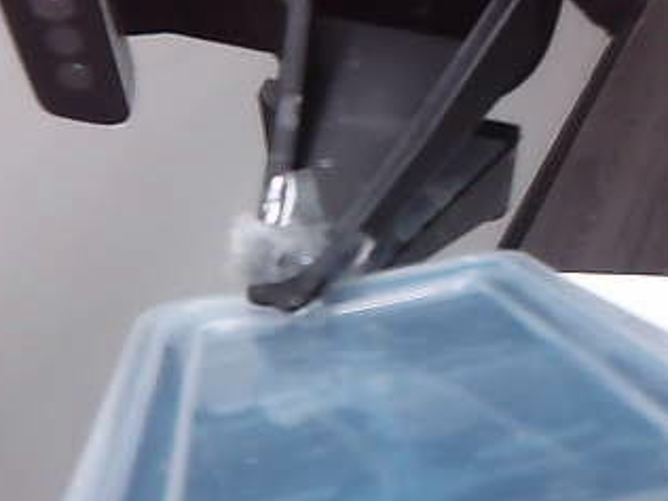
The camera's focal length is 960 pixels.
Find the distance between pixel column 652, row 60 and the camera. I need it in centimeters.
221.5 cm.
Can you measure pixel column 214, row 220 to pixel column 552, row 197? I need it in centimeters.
98.3 cm.
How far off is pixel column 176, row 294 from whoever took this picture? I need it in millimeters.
1041 mm.
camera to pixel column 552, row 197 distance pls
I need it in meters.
1.888 m.
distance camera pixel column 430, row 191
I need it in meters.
0.192 m.
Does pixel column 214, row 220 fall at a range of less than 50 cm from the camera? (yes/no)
No.
